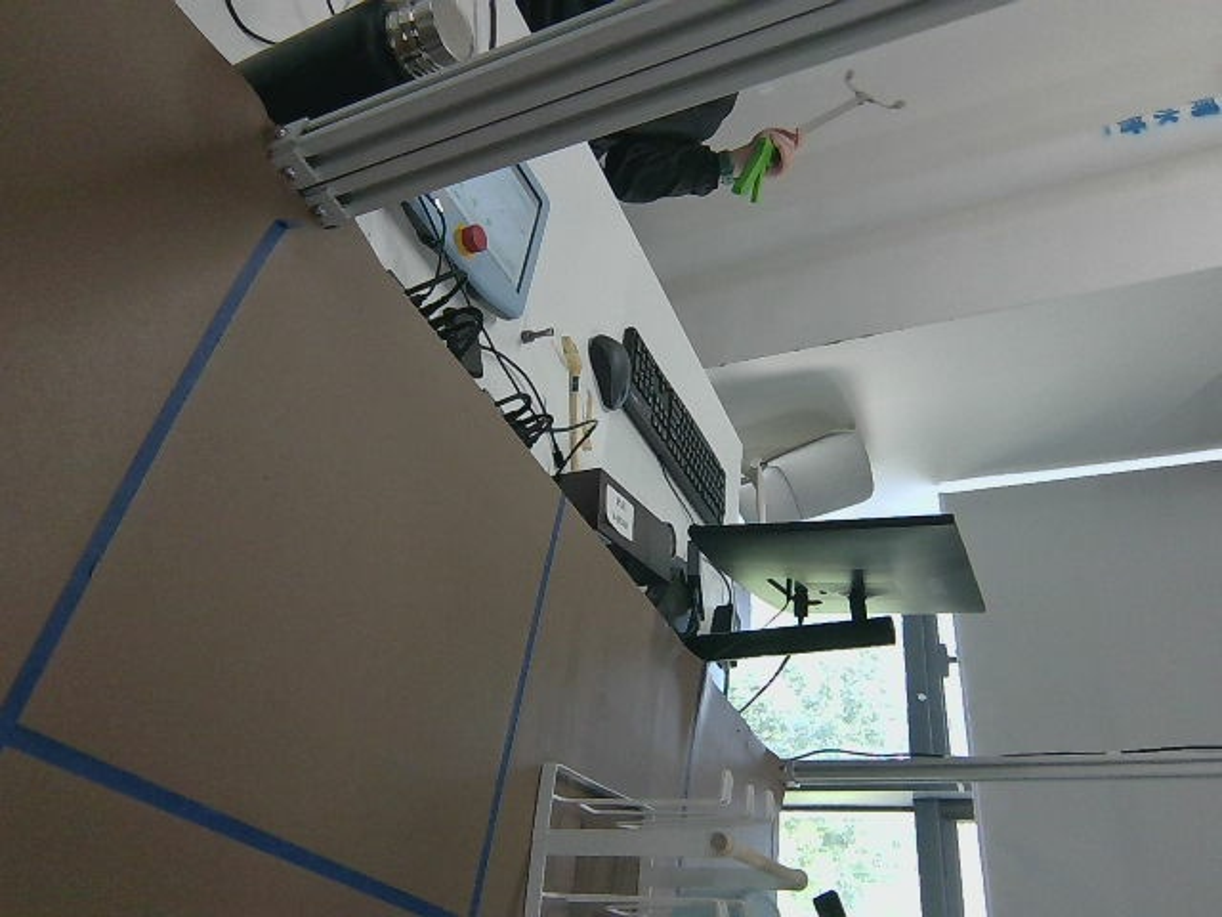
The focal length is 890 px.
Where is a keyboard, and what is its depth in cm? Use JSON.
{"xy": [655, 409], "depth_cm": 141.5}
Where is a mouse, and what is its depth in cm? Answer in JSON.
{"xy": [608, 358], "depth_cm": 125.0}
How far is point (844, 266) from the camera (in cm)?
250.4
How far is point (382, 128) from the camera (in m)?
0.549
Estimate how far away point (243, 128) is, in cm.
56.6
